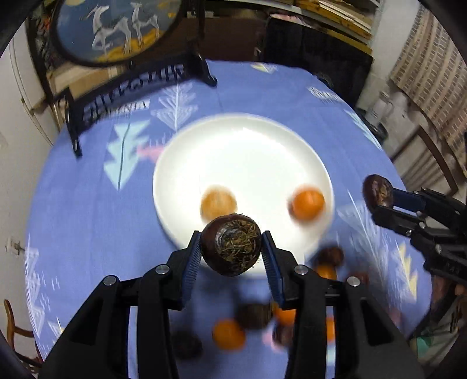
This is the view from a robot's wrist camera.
how wide would u say the dark purple fruit @ (231, 240) is
Reply in plain English. The dark purple fruit @ (231, 240): about 3.8 cm.
For the blue patterned cloth @ (95, 225) and the white plate @ (248, 154), which is farther from the camera? Reply in plain English. Looks like the white plate.
i need the depth for the dark purple fruit @ (231, 240)
Reply in plain English. It's 10.4 cm away.
How far off is the white plate @ (248, 154) from the dark purple fruit @ (231, 240)? Reply in plain English. I get 20.9 cm.
